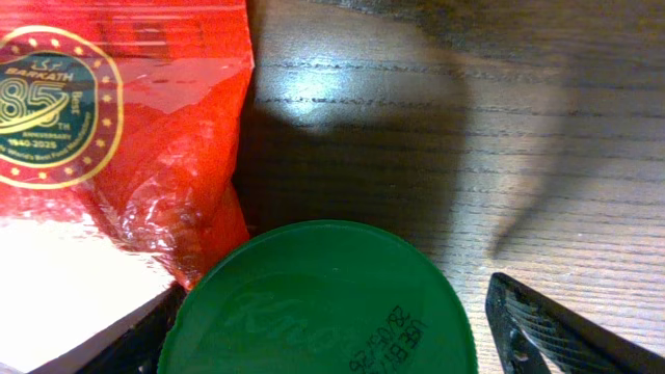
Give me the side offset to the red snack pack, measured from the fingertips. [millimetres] Estimate: 33 mm left.
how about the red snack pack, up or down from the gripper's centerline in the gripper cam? Direction: up.
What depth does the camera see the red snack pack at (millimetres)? I'd estimate 55 mm.
